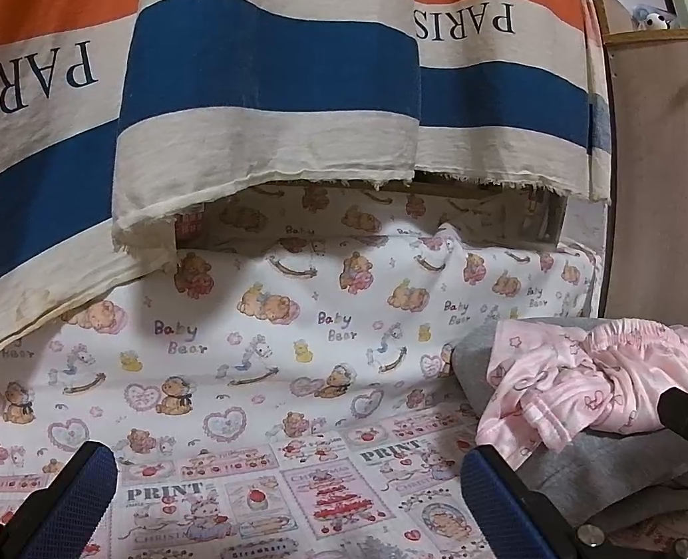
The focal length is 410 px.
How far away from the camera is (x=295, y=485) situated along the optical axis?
0.25 m

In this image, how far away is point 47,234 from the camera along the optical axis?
209 mm

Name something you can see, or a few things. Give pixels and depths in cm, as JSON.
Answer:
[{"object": "printed sheet", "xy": [255, 549], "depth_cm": 18.8}, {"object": "pink pants", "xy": [601, 382], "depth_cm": 21.3}]

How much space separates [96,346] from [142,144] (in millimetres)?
156

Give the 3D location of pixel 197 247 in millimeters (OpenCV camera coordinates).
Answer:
(-106, -25, 286)

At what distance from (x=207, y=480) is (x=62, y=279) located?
6.65 inches

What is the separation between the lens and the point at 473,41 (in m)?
0.34

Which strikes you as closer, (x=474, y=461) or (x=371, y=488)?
(x=474, y=461)

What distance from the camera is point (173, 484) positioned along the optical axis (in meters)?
0.23

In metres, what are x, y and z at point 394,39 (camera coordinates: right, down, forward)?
(0.040, -0.166, 0.247)

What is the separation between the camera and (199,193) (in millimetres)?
174

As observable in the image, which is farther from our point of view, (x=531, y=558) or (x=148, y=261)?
(x=148, y=261)

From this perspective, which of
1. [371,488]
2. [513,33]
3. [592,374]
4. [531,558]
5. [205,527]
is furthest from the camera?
[513,33]

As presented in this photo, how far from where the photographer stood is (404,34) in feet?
0.83

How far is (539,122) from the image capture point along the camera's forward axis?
33.2 centimetres

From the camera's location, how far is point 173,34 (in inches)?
6.19

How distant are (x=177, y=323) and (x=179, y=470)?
10.7 centimetres

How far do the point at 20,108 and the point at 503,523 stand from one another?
0.29 m
